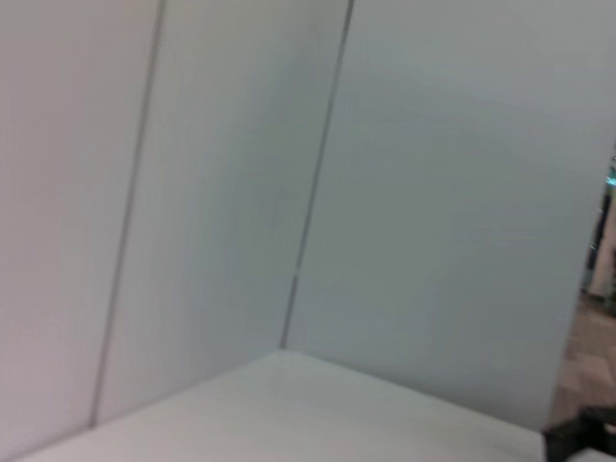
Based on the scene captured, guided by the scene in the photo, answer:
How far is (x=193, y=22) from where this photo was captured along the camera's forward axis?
55.0 centimetres

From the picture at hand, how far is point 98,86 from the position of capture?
462mm

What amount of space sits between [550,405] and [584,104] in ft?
1.332

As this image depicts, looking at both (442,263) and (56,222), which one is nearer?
(56,222)

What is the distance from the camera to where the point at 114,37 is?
1.529 feet

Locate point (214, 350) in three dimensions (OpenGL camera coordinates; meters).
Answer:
(-0.107, -0.144, -0.719)

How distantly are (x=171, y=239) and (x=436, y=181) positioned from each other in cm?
41.2

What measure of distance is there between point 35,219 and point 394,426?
454 millimetres

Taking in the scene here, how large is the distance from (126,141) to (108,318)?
160 mm

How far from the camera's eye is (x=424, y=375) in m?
0.849

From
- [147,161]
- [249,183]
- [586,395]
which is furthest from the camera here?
[586,395]

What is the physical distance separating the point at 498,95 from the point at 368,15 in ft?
0.719

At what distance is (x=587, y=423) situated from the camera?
0.413 meters

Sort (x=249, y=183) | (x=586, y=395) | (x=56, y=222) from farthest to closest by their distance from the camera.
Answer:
1. (x=586, y=395)
2. (x=249, y=183)
3. (x=56, y=222)

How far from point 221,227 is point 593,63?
53.0cm

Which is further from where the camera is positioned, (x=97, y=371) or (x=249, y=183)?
(x=249, y=183)

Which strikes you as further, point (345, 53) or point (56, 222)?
point (345, 53)

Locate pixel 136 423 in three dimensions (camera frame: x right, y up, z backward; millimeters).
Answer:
(-159, -182, -567)

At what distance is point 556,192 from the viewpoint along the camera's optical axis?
79.2 cm

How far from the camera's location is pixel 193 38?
0.555 m

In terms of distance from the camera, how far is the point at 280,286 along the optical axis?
2.793 ft

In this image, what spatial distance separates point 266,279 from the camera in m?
0.804

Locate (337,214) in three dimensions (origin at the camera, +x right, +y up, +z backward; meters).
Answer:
(0.054, 0.029, -0.878)
